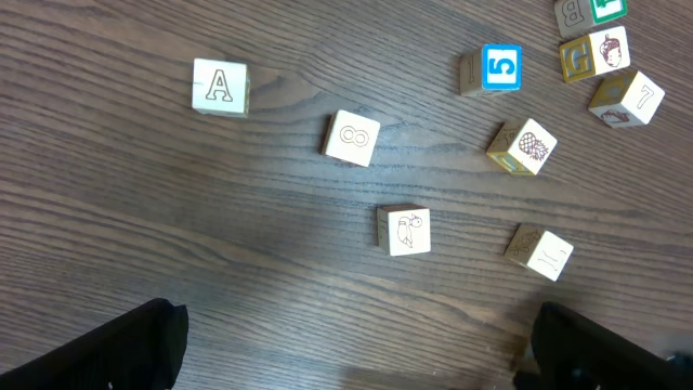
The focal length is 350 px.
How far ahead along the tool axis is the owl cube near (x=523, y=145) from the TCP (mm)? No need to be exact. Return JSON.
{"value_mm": 170}
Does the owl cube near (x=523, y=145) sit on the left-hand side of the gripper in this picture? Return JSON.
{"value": false}
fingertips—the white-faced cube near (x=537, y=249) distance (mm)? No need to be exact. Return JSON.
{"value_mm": 217}
